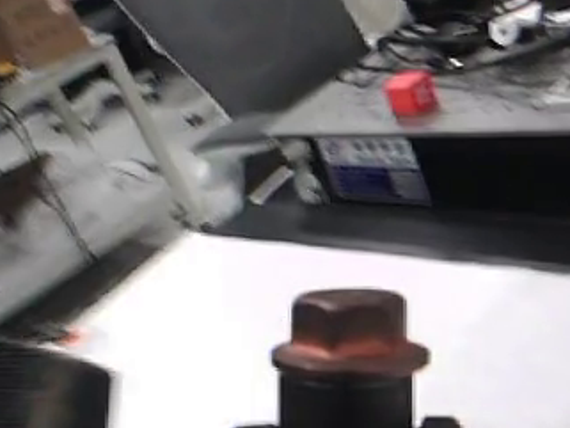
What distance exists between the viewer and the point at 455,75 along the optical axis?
804mm

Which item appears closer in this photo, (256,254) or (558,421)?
(558,421)

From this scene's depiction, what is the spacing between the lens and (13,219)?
2686 millimetres

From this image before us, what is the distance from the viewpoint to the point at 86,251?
8.055ft

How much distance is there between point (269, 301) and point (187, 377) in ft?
0.311

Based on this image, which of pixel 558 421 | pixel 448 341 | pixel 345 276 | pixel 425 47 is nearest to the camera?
pixel 558 421

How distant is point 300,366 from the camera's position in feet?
0.338

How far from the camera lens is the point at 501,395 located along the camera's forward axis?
0.487 meters

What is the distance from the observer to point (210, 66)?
1.588 m

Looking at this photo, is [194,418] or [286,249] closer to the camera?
[194,418]

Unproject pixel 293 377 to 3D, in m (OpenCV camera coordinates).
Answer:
(0.001, 0.020, 0.104)

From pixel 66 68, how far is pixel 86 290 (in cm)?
60.1

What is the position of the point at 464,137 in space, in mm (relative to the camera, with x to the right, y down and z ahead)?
(145, -62, 701)

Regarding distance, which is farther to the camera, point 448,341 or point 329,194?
point 329,194

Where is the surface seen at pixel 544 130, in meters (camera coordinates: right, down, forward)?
(0.192, -0.062, 0.641)

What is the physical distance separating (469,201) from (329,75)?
1028 millimetres

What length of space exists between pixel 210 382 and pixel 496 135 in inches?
11.34

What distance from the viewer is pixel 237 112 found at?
5.290 feet

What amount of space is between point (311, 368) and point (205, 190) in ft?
4.987

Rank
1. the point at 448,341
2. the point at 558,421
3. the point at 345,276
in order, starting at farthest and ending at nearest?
the point at 345,276 → the point at 448,341 → the point at 558,421

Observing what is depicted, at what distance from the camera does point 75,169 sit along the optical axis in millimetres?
2924

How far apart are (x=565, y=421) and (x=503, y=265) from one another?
184 millimetres

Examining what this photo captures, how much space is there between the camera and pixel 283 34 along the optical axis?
5.478 ft
